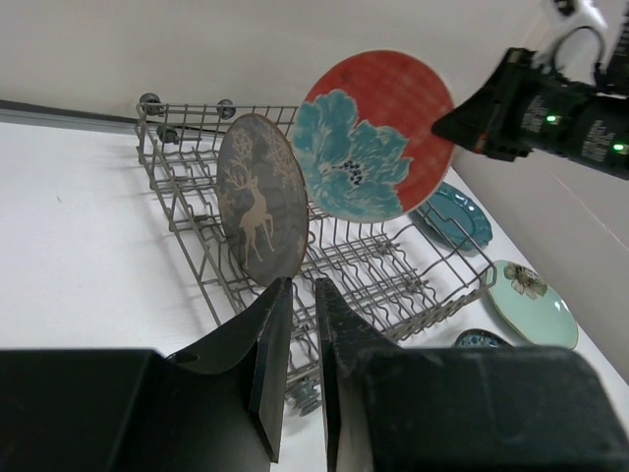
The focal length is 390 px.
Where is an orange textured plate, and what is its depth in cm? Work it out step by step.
Location: (371, 159)
Opposite edges: (372, 51), (372, 221)
Span in the image = 221 − 51 = 170 px
Physical span ≈ 20.8 cm
Depth = focal length × physical span ÷ span in the image = 390 × 20.8 ÷ 170 = 47.7 cm
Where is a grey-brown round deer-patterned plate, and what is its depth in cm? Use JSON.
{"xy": [260, 189], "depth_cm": 45.2}
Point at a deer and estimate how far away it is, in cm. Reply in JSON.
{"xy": [239, 176], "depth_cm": 48.4}
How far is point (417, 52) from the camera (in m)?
0.76
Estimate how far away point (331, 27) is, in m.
0.66
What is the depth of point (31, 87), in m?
0.56
